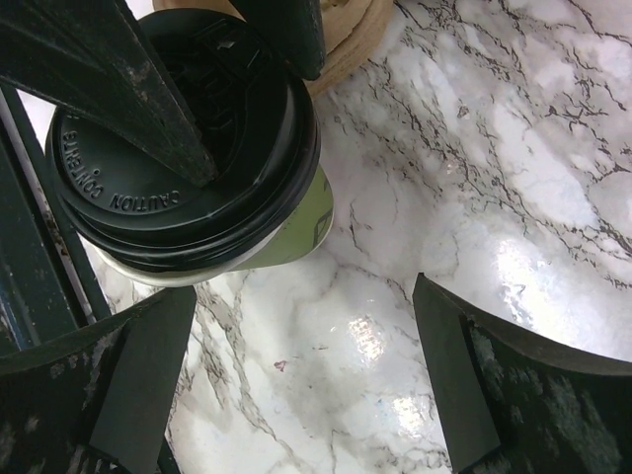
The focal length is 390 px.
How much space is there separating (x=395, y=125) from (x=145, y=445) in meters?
0.190

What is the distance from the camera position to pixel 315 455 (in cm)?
23.9

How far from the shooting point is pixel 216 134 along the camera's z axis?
0.377ft

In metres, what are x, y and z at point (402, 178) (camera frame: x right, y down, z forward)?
(0.047, -0.034, 0.220)

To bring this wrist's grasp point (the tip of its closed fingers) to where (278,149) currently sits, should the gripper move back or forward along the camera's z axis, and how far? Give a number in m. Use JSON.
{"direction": "back", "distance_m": 0.038}

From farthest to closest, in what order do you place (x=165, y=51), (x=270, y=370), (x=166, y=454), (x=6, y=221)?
(x=6, y=221), (x=166, y=454), (x=270, y=370), (x=165, y=51)

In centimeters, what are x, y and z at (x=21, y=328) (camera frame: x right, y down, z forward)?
(-24.6, 7.4, 31.7)

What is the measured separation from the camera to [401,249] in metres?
0.221

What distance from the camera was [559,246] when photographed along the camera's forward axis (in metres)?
0.196

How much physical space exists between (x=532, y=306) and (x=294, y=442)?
0.535 ft

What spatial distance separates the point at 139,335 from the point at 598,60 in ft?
0.769

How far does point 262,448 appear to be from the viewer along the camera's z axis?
0.250 metres

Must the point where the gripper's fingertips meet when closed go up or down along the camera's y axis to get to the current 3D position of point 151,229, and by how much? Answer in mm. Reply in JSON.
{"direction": "up", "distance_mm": 22}

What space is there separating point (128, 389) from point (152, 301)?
0.095ft

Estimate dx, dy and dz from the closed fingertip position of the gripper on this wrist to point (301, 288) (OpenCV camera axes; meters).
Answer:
(-0.004, 0.011, 0.091)

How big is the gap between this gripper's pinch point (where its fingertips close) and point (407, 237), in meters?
0.093

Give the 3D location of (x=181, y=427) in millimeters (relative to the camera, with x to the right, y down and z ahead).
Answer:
(-96, 132, 270)

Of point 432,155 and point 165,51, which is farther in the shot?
point 432,155

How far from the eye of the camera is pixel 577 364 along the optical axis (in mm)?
69

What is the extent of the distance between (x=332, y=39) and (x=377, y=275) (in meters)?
0.126

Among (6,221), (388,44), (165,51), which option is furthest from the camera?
(6,221)

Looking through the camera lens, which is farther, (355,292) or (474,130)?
(355,292)

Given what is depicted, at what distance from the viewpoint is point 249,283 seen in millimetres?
251

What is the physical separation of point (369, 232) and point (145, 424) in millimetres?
152

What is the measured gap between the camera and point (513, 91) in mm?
201

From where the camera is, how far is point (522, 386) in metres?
0.071

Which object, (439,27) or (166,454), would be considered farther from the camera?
(166,454)
